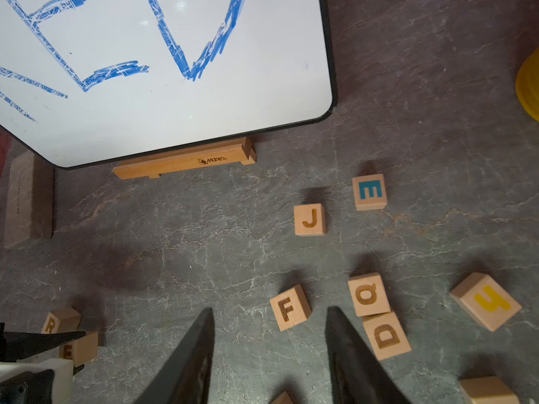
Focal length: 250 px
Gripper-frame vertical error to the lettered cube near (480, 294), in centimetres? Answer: 7.4 cm down
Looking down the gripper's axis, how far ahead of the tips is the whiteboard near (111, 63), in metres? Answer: Approximately 0.193 m
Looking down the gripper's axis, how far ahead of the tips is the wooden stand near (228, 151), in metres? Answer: Approximately 0.196 m
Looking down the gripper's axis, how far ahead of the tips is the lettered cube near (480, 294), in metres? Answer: Approximately 0.078 m
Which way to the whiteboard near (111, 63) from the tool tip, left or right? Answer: Left
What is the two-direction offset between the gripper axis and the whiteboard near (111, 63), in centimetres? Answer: 15.0 cm left / 7.9 cm up
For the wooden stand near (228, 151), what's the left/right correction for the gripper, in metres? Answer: 0.045 m left
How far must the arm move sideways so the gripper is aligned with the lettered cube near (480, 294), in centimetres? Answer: 17.0 cm right
